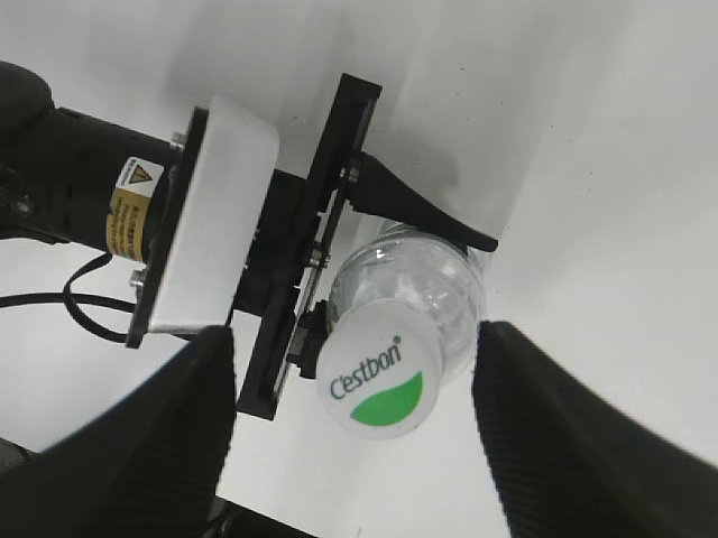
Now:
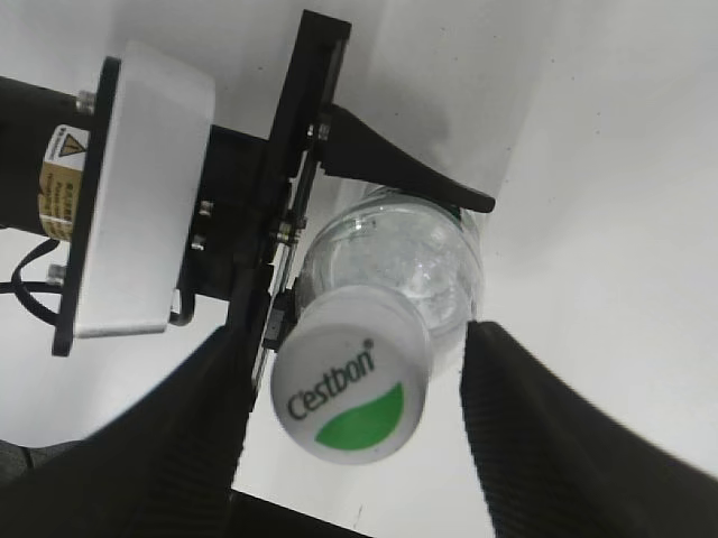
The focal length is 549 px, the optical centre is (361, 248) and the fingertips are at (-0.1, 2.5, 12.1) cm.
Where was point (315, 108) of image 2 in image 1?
[347, 154]
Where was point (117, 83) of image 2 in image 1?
[205, 129]
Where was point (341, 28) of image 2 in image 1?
[373, 90]
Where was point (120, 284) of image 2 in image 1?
[193, 289]
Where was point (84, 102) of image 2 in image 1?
[177, 141]
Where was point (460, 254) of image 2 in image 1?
[468, 282]
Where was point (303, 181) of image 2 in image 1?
[333, 215]
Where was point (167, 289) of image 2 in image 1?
[228, 297]
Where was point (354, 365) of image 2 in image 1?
[385, 356]
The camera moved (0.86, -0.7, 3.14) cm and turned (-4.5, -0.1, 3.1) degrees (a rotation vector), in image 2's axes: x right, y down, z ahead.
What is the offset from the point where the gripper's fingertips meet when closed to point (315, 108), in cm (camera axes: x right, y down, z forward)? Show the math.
Same point in image 1: (347, 154)
Lens distortion: small
Corrected for the turn = (347, 154) rotated by (4.5, 0.1, -3.1) degrees = (341, 110)
Parallax in x = 341 - 315 = 26 px
Pixels from centre = 341 - 361 = -20 px
Depth = (focal length * move right - pixels from centre * move ahead) / parallax = (549 * 0.86 - (-20) * 3.14) / 26 = (472.14 - (-62.8)) / 26 = 534.94 / 26 = 20.6 cm
Right of the camera = (x - centre x) * depth / focal length = (315 - 361) * 20.6 / 549 = -1.7 cm
Down from the camera = (y - centre y) * depth / focal length = (108 - 248) * 20.6 / 549 = -5.3 cm
Offset = (right, down, depth) - fingertips = (-1.7, -5.3, 20.6) - (-0.1, 2.5, 12.1) = (-1.6, -7.8, 8.5) cm
Is that point where the fingertips would close? no
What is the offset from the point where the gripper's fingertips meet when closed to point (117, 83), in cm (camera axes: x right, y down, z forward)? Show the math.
Same point in image 1: (205, 129)
Lens distortion: small
Corrected for the turn = (205, 129) rotated by (4.5, 0.1, -3.1) degrees = (195, 92)
Parallax in x = 195 - 117 = 78 px
Pixels from centre = 195 - 361 = -166 px
Depth = (focal length * move right - pixels from centre * move ahead) / parallax = (549 * 0.86 - (-166) * 3.14) / 78 = (472.14 - (-521.24)) / 78 = 993.38 / 78 = 12.7 cm
Right of the camera = (x - centre x) * depth / focal length = (117 - 361) * 12.7 / 549 = -5.6 cm
Down from the camera = (y - centre y) * depth / focal length = (83 - 248) * 12.7 / 549 = -3.8 cm
Offset = (right, down, depth) - fingertips = (-5.6, -3.8, 12.7) - (-0.1, 2.5, 12.1) = (-5.5, -6.3, 0.6) cm
Is that point where the fingertips would close? no
